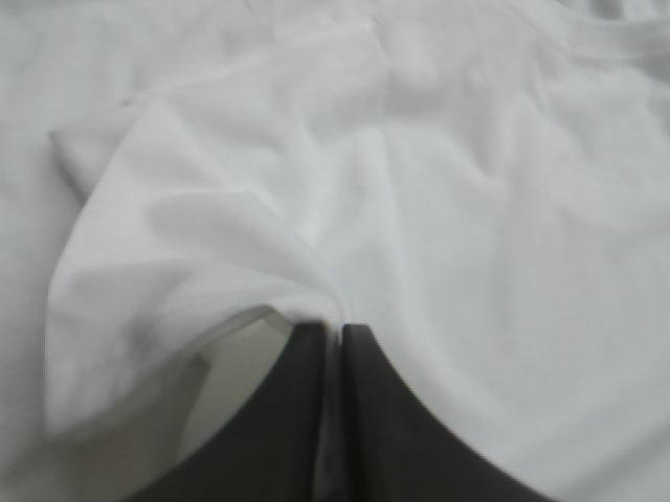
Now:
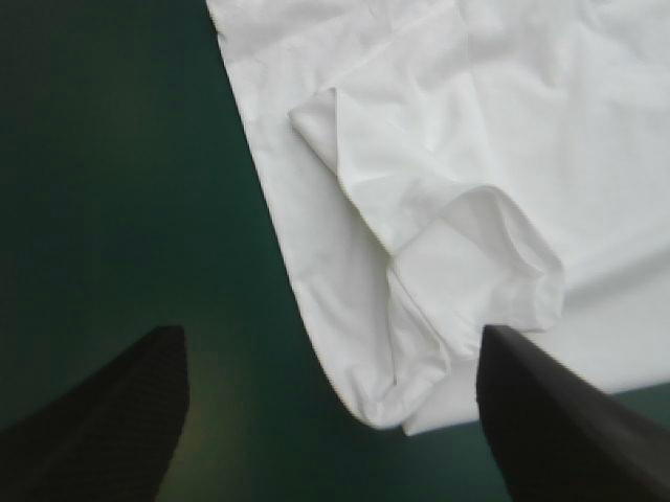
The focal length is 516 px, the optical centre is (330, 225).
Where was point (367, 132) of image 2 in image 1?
[213, 187]
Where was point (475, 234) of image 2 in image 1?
hidden
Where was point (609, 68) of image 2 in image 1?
[559, 164]
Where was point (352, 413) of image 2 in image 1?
out of view
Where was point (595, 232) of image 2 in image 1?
[540, 403]
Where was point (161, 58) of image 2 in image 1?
out of view
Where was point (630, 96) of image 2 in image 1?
[583, 207]
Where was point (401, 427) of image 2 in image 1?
out of view
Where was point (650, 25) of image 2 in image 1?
[605, 120]
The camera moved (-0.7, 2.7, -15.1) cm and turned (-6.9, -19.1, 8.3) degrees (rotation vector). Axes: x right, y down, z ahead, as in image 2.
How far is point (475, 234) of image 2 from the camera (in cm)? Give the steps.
In image 1: hidden, so can't triangulate
Depth by eye ≈ 33.2 cm
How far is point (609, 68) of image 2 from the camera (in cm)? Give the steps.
In image 1: (559, 164)
Lens distortion: small
With the camera's turn undone = (559, 164) rotated by (6.9, 19.1, -8.3) degrees = (802, 19)
Parallax in x = 802 − 609 = 193 px
Pixels from centre = 802 − 330 = 472 px
Depth = (focal length × move right − pixels from centre × move ahead) ÷ parallax = (516 × (-0.7) − 472 × (-15.1)) ÷ 193 = (-361.2 − (-7127.2)) ÷ 193 = 6766 ÷ 193 = 35.1 cm
